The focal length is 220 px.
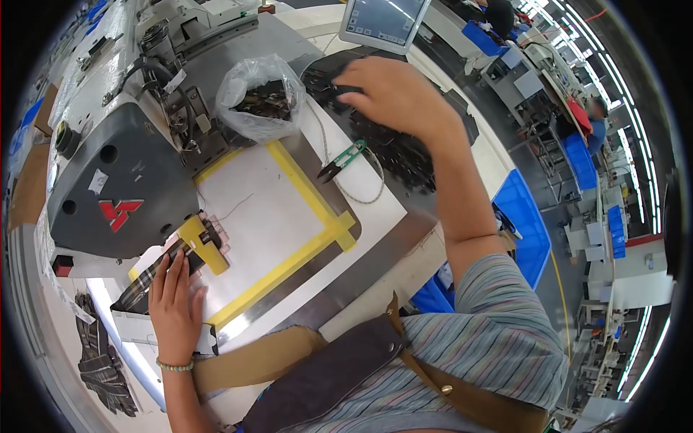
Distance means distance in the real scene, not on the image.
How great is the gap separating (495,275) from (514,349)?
0.103 meters

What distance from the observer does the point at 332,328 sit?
1.043ft

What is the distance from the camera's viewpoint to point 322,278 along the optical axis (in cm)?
32.1

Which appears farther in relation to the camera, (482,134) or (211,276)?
(482,134)

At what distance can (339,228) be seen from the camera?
339 millimetres

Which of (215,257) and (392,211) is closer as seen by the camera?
(215,257)

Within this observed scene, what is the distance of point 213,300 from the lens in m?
0.279

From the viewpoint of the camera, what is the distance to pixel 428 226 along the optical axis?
0.386 meters

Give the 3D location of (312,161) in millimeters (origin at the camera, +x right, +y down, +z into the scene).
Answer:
(-49, -103, 347)

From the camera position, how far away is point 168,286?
0.747 feet

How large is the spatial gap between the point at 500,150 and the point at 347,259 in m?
0.541

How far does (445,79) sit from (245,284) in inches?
27.13

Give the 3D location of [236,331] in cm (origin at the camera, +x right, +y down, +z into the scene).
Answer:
(-15.8, 15.9, 27.8)

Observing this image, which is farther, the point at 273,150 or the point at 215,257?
the point at 273,150

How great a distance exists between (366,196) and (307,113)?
0.183 m

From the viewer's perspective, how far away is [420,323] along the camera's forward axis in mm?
225

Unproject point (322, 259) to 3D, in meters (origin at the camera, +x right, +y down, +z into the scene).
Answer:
(-0.029, 0.050, 0.327)

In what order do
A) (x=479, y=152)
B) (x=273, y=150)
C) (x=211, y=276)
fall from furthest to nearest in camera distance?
(x=479, y=152), (x=273, y=150), (x=211, y=276)

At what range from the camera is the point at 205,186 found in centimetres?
30.0

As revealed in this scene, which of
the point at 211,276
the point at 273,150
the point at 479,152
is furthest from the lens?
the point at 479,152

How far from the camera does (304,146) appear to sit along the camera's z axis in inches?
13.75

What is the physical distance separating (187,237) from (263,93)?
28.1 cm

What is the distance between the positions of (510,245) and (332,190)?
57.2 cm
